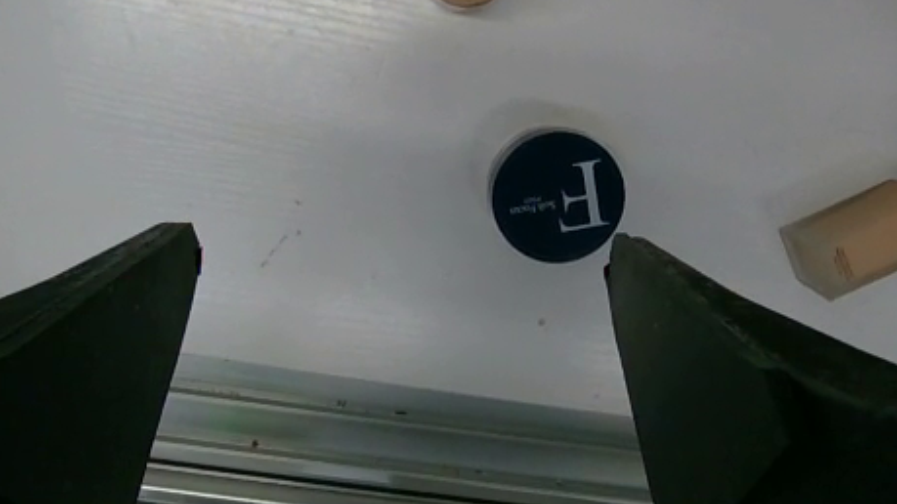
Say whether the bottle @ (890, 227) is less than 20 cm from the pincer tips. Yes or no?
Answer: no
